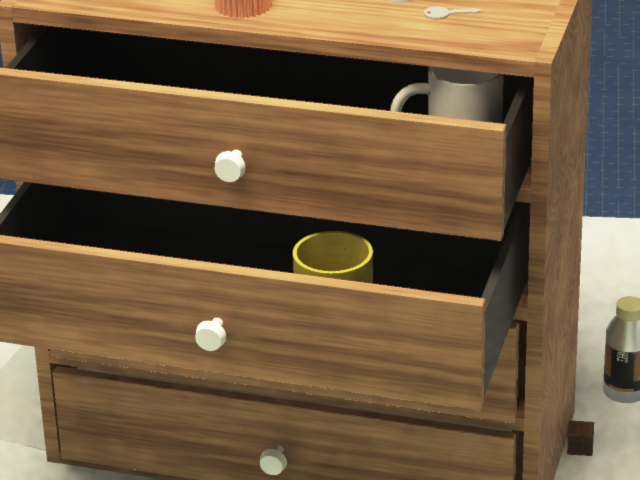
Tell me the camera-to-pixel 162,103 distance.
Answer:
6.6ft
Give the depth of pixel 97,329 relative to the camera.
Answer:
6.8ft
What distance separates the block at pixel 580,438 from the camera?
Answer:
7.8ft
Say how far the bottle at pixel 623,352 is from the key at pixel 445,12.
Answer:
1.7ft
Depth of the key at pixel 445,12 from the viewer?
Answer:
6.8ft
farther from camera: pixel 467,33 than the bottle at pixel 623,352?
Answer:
no
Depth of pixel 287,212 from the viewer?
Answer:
6.6ft
